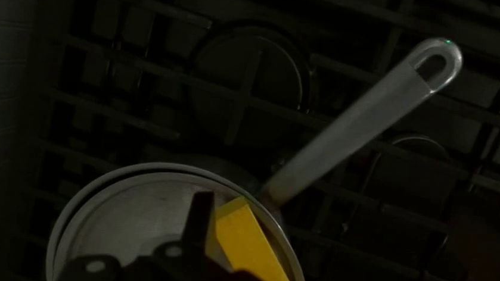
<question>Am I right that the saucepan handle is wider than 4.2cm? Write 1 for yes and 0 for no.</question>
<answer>0</answer>
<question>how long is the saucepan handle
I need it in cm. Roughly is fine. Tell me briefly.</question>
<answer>The actual length of the saucepan handle is close to 15cm.</answer>
